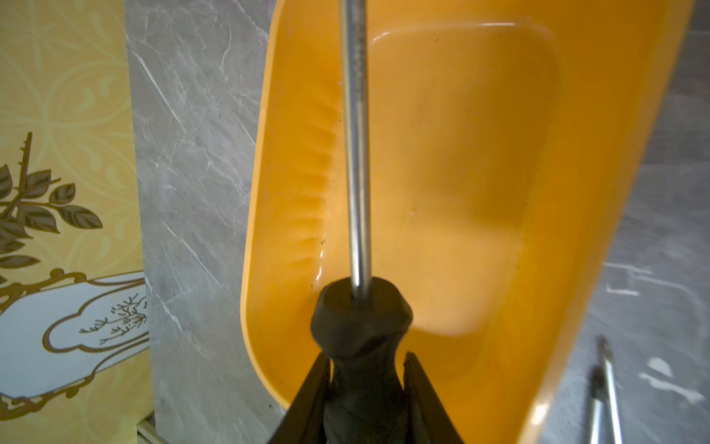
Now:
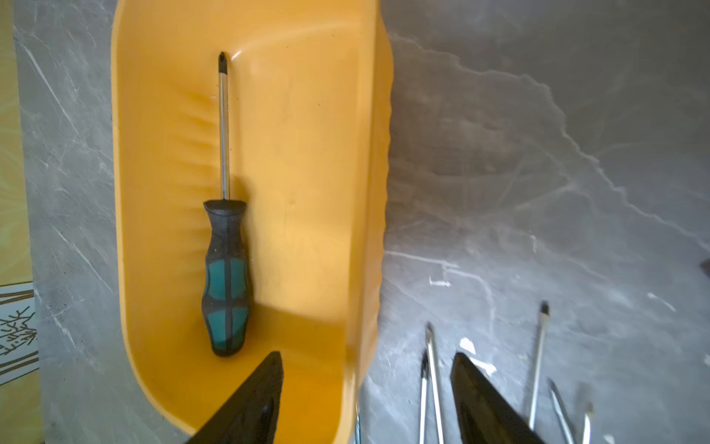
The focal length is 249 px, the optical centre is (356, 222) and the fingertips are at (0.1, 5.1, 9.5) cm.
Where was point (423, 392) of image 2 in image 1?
[595, 415]
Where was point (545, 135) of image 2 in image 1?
out of view
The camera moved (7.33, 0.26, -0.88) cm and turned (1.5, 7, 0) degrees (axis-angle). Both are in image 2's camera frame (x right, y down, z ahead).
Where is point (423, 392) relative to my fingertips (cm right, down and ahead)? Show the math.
Match in image 1: (595, 415)
Lens distortion: small
Corrected for the turn = (595, 415) rotated by (-1.5, -7, 0) degrees = (546, 405)
Parallax in x = 546 - 423 = 123 px
Pixels from centre = 546 - 356 = 190 px
Depth = (focal length × move right - pixels from centre × move ahead) / parallax = (249 × 7.33 - 190 × (-0.88)) / 123 = (1825.17 - (-167.2)) / 123 = 1992.37 / 123 = 16.2 cm
Right of the camera ≈ 4.3 cm
Down from the camera ≈ 10.3 cm
Offset = (right, down, depth) - fingertips = (4.3, 10.3, 16.2) - (0.1, 5.1, 9.5) = (4.2, 5.2, 6.7) cm
If I closed now, would that point be between the fingertips? no
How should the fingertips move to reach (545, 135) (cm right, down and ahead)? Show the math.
Match in image 1: out of view, so can't triangulate
Depth by eye ≈ 13.5 cm
Right of the camera ≈ 10.2 cm
Down from the camera ≈ -4.4 cm
Offset = (right, down, depth) - fingertips = (10.2, -4.4, 13.5) - (0.1, 5.1, 9.5) = (10.1, -9.5, 4.0) cm
If I closed now, would that point be between the fingertips? no
